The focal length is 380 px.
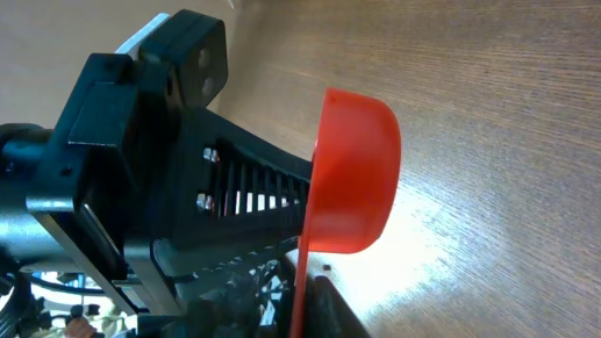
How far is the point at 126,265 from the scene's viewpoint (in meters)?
0.129

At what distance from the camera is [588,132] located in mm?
197

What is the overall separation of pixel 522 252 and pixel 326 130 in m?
0.167

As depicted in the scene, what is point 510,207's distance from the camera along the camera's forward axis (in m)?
0.229

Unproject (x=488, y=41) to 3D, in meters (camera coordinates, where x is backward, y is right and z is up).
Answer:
(-0.251, 0.125, 0.085)

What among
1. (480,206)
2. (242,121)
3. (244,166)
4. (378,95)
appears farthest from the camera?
(242,121)

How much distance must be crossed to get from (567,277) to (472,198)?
0.224ft

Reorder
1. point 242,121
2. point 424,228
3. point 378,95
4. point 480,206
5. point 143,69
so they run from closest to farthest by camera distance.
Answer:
point 143,69
point 480,206
point 424,228
point 378,95
point 242,121

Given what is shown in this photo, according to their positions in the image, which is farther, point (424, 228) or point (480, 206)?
point (424, 228)

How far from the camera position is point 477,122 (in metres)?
0.253

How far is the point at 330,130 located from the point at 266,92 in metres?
0.474

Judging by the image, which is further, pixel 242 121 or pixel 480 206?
pixel 242 121

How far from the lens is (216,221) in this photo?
13.0 cm

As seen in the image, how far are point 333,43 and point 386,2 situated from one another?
0.088 meters

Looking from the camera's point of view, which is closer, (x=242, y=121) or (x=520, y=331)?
(x=520, y=331)

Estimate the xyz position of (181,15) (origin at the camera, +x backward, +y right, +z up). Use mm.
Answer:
(-182, -59, 76)

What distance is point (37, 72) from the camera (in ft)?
2.129

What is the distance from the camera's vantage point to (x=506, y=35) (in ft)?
0.790

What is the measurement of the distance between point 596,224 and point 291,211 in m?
0.157

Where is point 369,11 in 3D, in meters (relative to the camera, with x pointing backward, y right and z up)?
(-0.370, 0.068, 0.157)

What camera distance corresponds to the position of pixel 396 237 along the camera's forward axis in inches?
12.08

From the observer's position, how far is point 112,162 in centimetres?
11.1

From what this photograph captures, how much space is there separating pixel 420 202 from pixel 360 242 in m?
0.175
